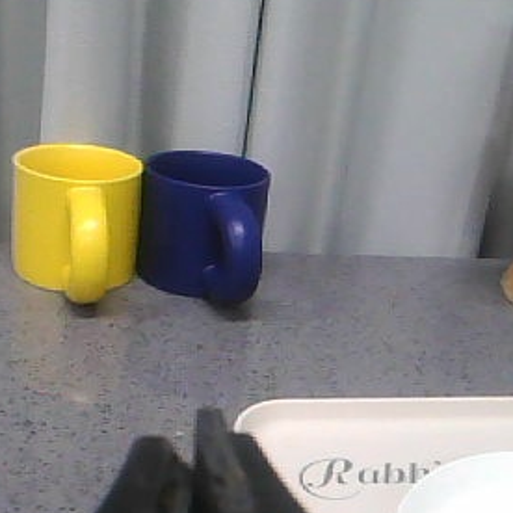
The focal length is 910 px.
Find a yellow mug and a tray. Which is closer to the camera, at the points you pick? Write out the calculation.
Yellow mug: at (73, 235), depth ≈ 56.0 cm
Tray: at (350, 458), depth ≈ 45.7 cm
Depths: 45.7 < 56.0
Closer to the camera: tray
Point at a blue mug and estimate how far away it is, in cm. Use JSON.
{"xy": [201, 218], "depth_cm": 59.5}
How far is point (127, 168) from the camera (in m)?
0.634
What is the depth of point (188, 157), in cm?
67.3
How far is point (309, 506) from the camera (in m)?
0.418
